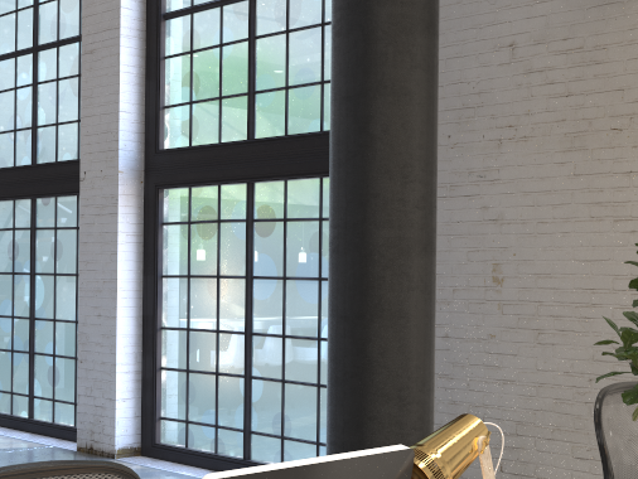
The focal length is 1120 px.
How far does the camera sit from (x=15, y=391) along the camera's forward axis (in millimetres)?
10619

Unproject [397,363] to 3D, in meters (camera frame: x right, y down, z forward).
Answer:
(0.37, 0.58, 5.25)

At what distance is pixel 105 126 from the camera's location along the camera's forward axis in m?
9.16

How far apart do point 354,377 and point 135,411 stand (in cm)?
425

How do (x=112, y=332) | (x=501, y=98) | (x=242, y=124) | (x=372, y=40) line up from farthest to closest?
(x=112, y=332) > (x=242, y=124) > (x=501, y=98) > (x=372, y=40)

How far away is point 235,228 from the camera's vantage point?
8.50 m

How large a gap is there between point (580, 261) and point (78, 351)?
481 cm

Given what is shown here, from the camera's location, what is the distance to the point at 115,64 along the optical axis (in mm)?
9093

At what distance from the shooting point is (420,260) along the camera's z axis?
5321mm

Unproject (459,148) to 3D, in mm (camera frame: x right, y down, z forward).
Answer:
(829, -539, 6661)

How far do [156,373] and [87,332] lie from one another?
73 centimetres

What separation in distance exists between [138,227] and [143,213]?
0.41ft

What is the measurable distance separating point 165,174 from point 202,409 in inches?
75.0

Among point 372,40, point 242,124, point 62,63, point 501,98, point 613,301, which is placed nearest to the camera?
point 372,40

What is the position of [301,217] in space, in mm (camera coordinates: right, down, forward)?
(-124, -157, 8006)

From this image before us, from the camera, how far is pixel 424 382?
5.33 meters

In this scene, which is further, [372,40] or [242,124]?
[242,124]

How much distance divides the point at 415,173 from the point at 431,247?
0.37 metres

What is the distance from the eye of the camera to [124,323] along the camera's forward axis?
29.6 ft

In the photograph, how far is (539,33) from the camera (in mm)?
6309

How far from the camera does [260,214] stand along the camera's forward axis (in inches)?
327

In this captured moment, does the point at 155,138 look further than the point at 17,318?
No
